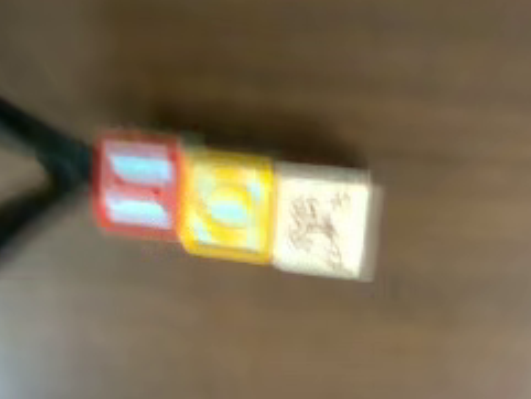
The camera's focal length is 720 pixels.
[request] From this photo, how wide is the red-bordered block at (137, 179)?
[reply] 1.1 inches
